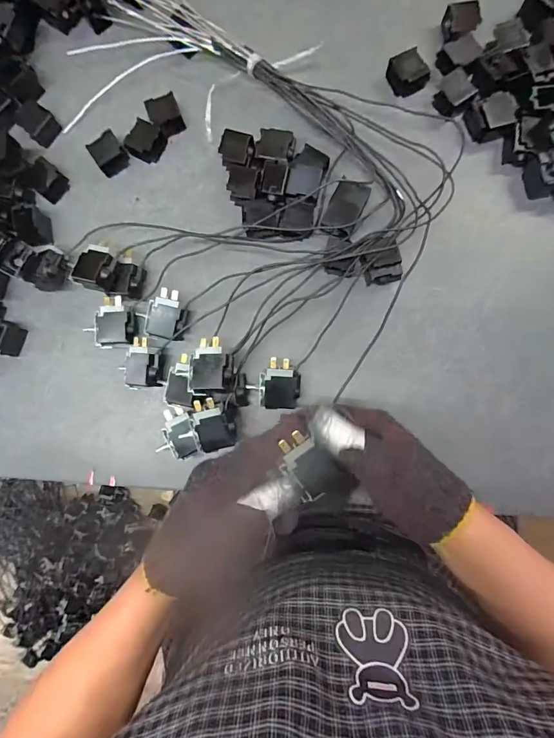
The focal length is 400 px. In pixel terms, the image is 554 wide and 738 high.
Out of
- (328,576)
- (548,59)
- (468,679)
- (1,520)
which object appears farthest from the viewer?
(1,520)

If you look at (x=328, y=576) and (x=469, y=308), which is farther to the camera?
(x=469, y=308)

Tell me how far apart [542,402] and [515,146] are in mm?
296

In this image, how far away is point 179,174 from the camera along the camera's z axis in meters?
0.499

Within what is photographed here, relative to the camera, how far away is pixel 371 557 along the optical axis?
359mm

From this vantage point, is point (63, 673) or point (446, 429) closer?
point (63, 673)

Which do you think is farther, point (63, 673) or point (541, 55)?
point (541, 55)

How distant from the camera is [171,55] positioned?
499 mm

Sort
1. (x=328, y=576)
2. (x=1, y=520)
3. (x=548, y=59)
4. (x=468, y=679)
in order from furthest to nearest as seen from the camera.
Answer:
(x=1, y=520) > (x=548, y=59) > (x=328, y=576) > (x=468, y=679)

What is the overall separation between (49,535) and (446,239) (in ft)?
3.822

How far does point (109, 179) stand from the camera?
1.644 ft

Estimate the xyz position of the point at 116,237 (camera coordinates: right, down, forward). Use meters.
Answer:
(-0.194, -0.158, 0.480)

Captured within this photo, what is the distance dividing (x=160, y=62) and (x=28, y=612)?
1253 millimetres

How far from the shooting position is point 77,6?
50.6 cm

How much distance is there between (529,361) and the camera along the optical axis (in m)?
0.460

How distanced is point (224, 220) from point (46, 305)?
0.242 m

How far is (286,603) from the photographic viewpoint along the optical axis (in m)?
0.291

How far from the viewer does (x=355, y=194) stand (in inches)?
18.19

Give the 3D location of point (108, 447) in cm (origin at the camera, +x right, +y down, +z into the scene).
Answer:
(-20.3, 9.5, 47.8)

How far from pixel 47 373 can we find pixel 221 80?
0.425m

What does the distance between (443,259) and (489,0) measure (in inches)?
13.41

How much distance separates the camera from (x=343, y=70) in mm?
488

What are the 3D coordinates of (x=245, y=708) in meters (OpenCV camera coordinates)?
(-0.018, 0.191, 0.223)
